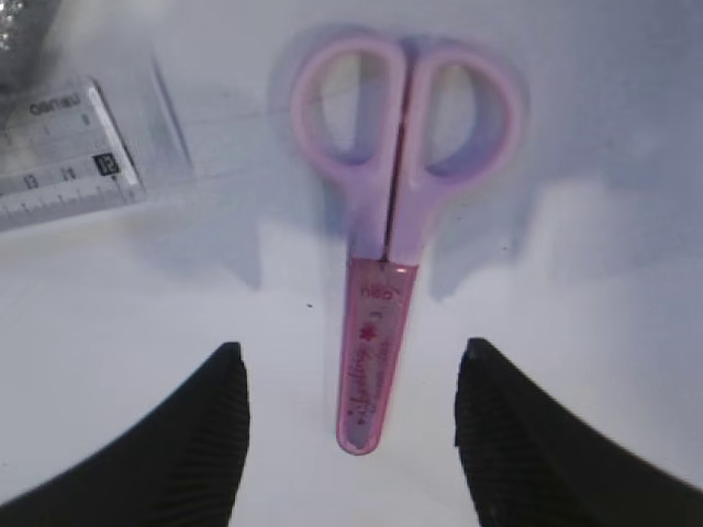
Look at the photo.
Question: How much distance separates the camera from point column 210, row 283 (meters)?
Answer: 0.153 meters

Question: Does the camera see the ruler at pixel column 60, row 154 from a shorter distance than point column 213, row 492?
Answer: Nope

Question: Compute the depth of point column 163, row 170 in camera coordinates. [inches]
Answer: 5.5 inches

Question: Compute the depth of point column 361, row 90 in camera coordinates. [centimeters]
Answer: 12.7 centimeters

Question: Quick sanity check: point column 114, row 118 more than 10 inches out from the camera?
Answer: Nope

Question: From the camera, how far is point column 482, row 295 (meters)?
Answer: 0.147 meters

